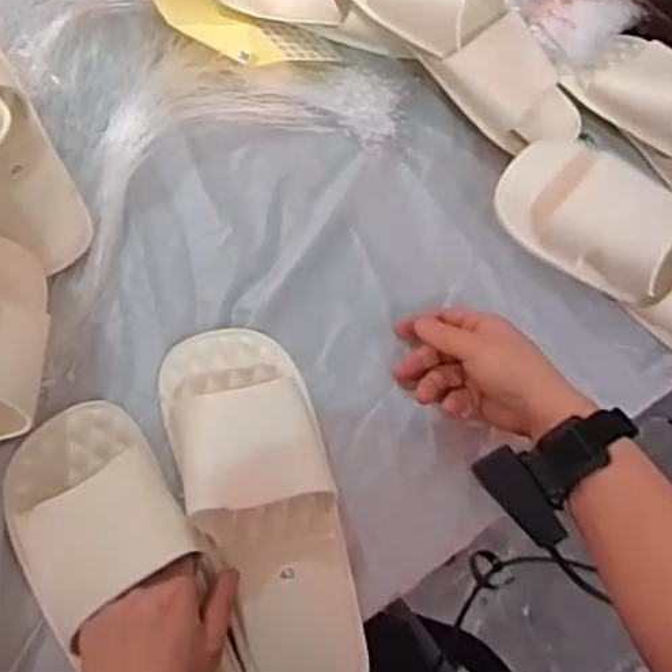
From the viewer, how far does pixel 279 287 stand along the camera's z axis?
0.642 metres

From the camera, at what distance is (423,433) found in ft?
2.044

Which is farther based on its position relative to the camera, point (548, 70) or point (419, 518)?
point (548, 70)

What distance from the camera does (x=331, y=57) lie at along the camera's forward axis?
0.717 meters

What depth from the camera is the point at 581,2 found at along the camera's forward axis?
0.775 m

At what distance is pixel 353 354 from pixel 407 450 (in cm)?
8.7

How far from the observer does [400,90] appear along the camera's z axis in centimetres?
72.8

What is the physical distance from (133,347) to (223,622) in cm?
21.1

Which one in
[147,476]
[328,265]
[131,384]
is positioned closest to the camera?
[147,476]

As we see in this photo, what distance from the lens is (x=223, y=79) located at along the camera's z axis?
691mm

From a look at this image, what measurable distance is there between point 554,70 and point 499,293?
24.0 cm

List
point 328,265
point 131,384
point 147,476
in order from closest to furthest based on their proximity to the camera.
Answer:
point 147,476, point 131,384, point 328,265

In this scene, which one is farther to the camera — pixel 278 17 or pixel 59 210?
pixel 278 17

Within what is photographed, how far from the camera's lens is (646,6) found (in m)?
0.787

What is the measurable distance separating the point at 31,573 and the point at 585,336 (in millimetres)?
475

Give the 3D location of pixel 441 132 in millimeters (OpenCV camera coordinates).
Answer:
(100, -197, 727)

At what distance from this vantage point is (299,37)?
29.05 inches

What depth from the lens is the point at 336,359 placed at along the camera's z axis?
63.4 cm

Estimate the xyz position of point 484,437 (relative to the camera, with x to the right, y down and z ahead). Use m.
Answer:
(0.114, 0.076, 0.633)

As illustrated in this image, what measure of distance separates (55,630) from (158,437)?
14.6 cm

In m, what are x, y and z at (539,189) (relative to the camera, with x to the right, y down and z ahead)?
(0.171, -0.127, 0.660)

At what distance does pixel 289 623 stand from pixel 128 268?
29.5cm

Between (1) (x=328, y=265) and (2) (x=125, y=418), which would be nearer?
(2) (x=125, y=418)
